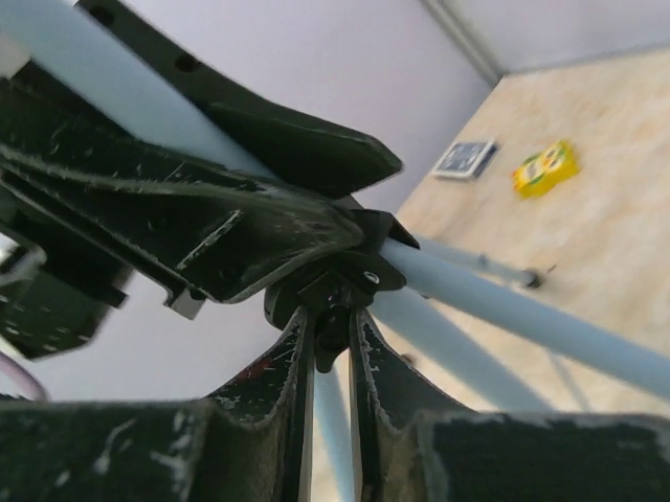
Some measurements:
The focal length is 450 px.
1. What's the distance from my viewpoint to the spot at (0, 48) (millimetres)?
151mm
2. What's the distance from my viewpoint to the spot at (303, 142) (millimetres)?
128mm
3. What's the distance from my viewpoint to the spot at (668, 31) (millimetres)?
491mm
